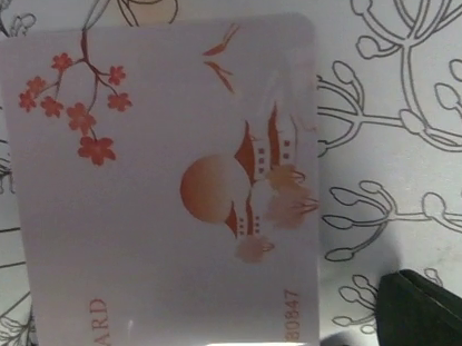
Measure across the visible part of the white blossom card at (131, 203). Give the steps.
Actual size ~ 5.4 cm
Endpoints: (19, 205), (318, 202)
Apparent size = sqrt((318 - 19)**2 + (205 - 202)**2) = 299 px
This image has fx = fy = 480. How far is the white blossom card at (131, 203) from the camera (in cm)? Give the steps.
Depth = focal length * actual size / apparent size = 480 * 5.4 / 299 = 8.7 cm
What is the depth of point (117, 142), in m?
0.086
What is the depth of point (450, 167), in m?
0.088
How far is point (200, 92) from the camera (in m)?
0.083
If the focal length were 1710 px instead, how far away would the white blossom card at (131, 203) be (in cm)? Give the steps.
Depth = focal length * actual size / apparent size = 1710 * 5.4 / 299 = 30.9 cm
